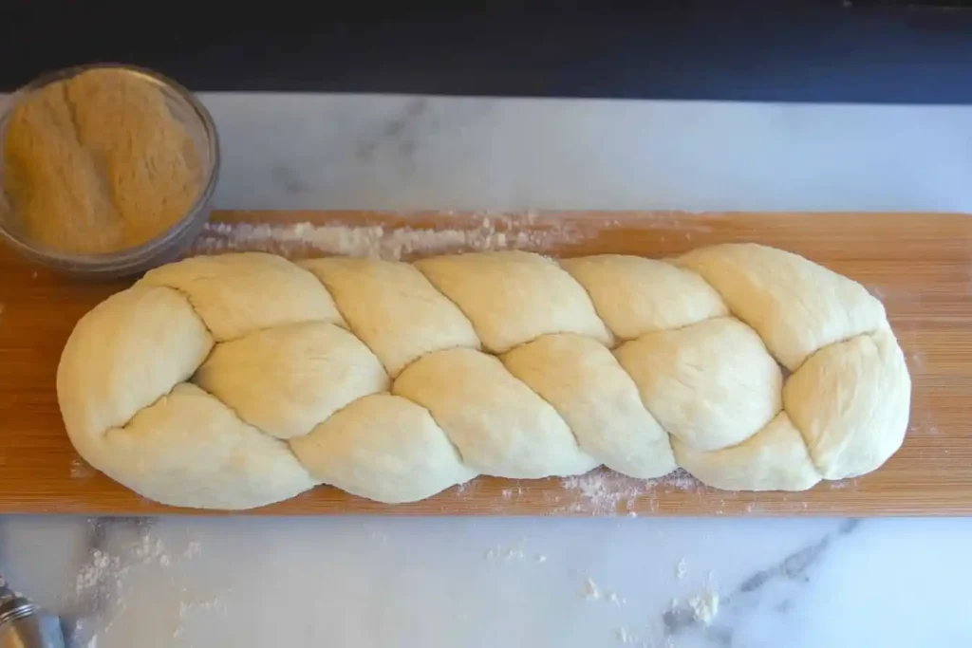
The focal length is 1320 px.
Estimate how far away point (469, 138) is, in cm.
68.5
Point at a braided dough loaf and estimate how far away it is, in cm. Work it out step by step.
Pixel: (483, 373)
Edges: (57, 385), (903, 367)
Size in the image = sqrt((903 - 57)^2 + (385 - 367)^2) = 846 px
True size ≈ 36.5 cm
Distance = focal length * true size / size in the image = 1320 * 36.5 / 846 = 57.0 cm
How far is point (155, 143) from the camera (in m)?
0.589
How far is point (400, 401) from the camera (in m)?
0.560
